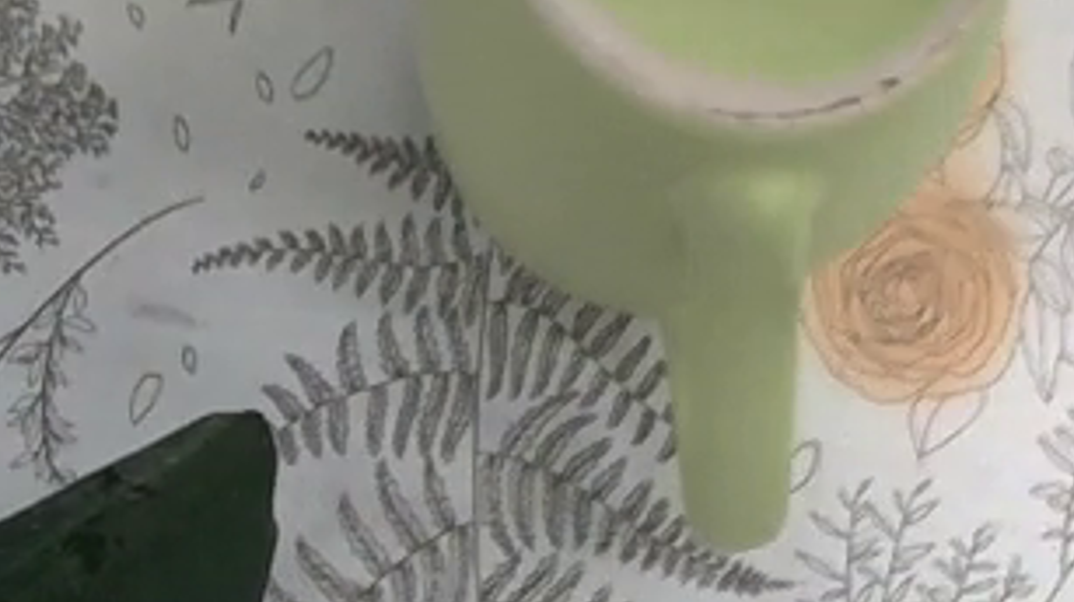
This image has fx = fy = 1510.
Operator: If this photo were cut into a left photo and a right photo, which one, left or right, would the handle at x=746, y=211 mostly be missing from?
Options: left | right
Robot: left
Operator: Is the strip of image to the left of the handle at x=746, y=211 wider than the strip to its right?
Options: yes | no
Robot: yes
